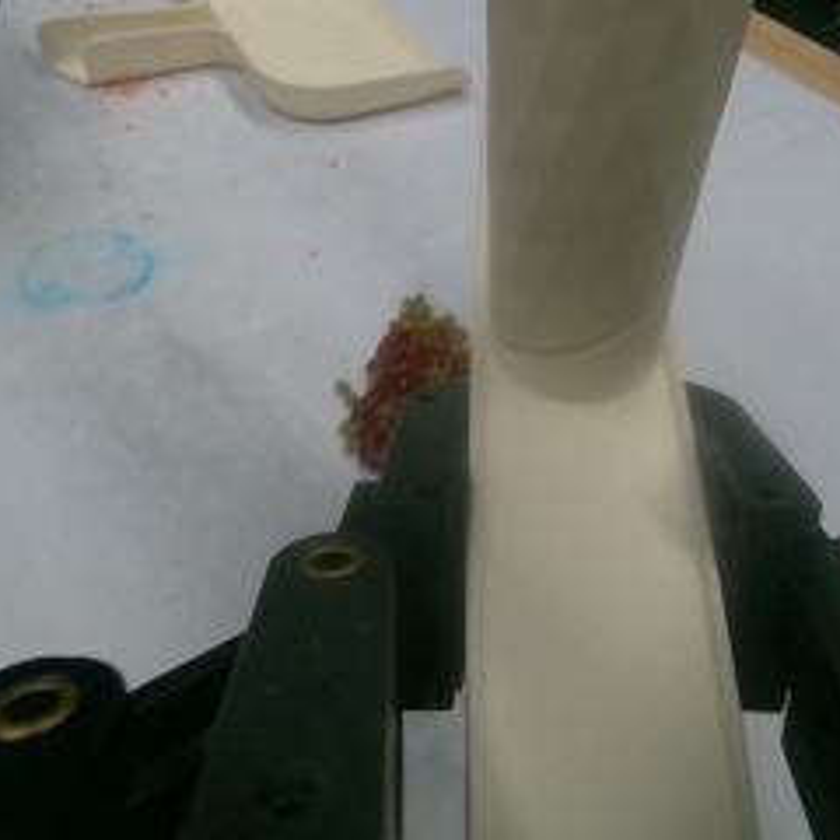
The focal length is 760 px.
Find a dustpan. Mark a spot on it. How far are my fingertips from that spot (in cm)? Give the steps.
Where the fingertips would meet: pixel (562, 464), depth ≈ 11.2 cm
Dustpan: pixel (330, 57), depth ≈ 40.4 cm
Forward = object depth - fingertip depth = 40.4 - 11.2 = 29.2 cm
Right of the fingertips ≈ -10.0 cm
Down from the fingertips ≈ -19.9 cm
Straight-line distance = √(forward² + right² + down²) = √(29.2² + (-10.0)² + (-19.9)²) = 36.7 cm
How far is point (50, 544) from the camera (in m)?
0.220
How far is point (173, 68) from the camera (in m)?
0.379
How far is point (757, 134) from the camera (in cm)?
40.2
